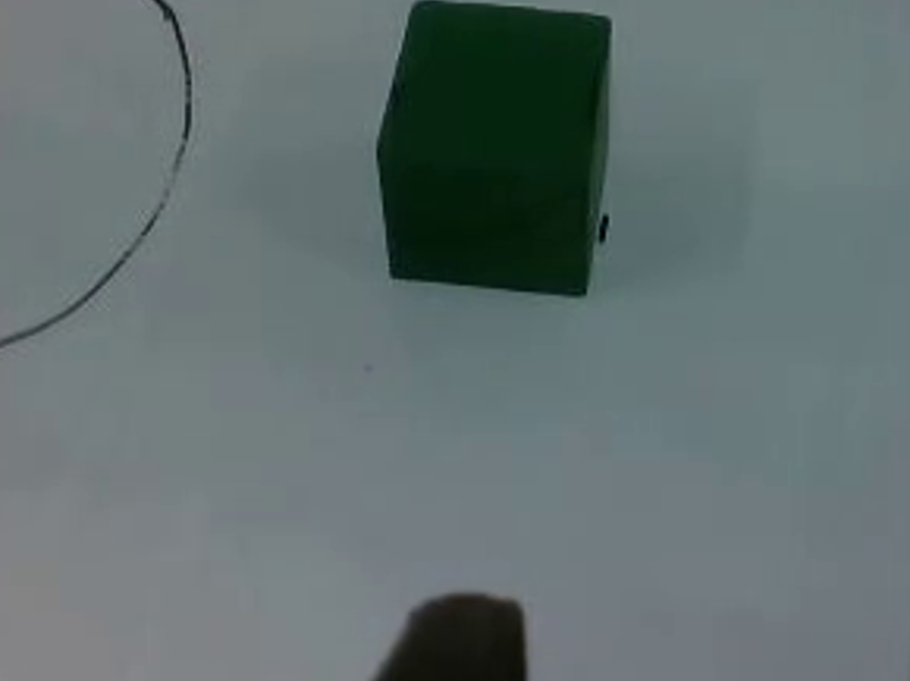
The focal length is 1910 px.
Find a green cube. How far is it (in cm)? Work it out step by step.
Pixel: (491, 152)
Endpoints: (478, 283), (506, 8)
Apparent size = √((506 - 478)² + (283 - 8)²) = 276 px
Physical size ≈ 6.7 cm
Distance from the camera = focal length × physical size / apparent size = 1910 × 6.7 / 276 = 46.4 cm
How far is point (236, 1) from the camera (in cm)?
53.3
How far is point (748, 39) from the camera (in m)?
0.52
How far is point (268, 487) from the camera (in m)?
0.43
